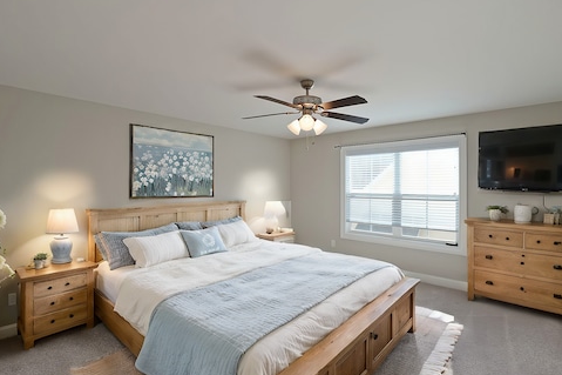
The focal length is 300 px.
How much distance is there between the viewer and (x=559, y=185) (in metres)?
3.21

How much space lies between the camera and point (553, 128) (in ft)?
10.7

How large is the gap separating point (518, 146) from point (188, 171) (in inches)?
169

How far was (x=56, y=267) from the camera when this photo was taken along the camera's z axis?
3048mm

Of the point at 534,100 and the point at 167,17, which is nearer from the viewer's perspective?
the point at 167,17

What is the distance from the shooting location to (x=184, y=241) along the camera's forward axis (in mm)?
3573

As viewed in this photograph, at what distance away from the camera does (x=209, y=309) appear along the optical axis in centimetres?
210

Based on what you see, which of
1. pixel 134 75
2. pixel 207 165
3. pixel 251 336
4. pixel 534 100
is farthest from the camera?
pixel 207 165

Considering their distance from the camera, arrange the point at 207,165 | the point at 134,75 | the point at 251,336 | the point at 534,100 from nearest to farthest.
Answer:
the point at 251,336
the point at 134,75
the point at 534,100
the point at 207,165

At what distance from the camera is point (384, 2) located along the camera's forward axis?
1.57m

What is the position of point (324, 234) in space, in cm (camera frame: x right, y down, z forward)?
(82, 87, 550)

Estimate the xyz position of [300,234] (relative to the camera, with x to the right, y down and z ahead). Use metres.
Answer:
(0.41, 0.92, 5.84)

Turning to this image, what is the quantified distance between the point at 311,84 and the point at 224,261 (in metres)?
2.04

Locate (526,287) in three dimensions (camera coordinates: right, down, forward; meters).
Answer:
(2.77, 1.12, 3.20)

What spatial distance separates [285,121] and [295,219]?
2.22 metres

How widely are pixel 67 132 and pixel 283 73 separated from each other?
8.14 feet

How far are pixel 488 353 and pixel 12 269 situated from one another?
4.40 m

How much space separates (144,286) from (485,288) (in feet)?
12.3

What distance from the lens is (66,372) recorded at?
244 centimetres

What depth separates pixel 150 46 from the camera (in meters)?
2.15

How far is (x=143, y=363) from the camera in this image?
2204 millimetres

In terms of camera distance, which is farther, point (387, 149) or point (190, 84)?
point (387, 149)
